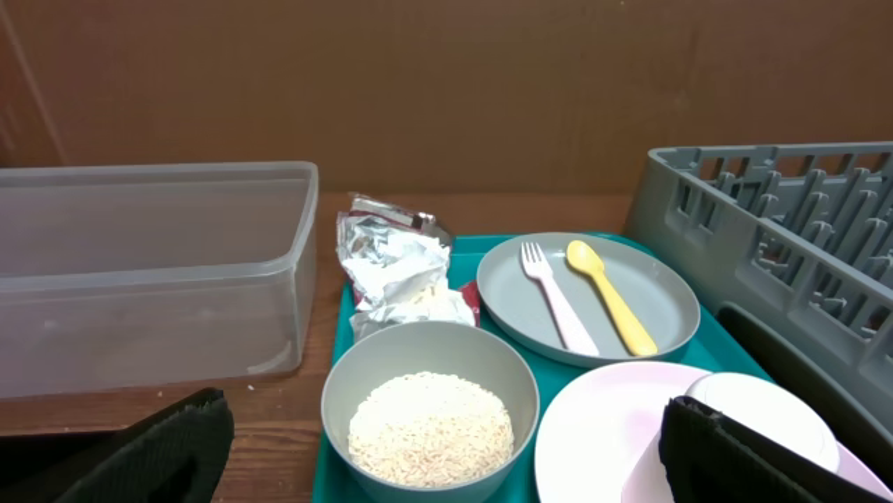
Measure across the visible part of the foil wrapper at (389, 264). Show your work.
True size ≈ 8.6 cm
Opposite edges: (348, 272), (449, 253)
Size in pixels = sqrt((449 - 348)^2 + (272 - 253)^2) = 103 px
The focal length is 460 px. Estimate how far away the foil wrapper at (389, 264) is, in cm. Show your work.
Distance = focal length * true size / size in pixels = 460 * 8.6 / 103 = 38.4 cm
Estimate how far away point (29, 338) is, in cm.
26.5
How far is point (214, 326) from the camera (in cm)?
28.4
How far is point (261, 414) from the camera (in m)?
0.294
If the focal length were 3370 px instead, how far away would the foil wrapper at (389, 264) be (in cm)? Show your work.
Distance = focal length * true size / size in pixels = 3370 * 8.6 / 103 = 281.4 cm
